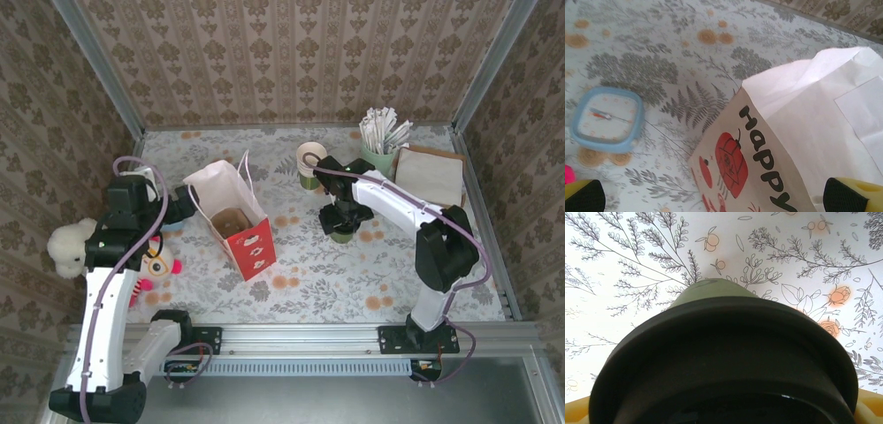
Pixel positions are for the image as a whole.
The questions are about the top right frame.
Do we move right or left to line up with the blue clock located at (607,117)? left
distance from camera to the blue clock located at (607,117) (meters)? 0.323
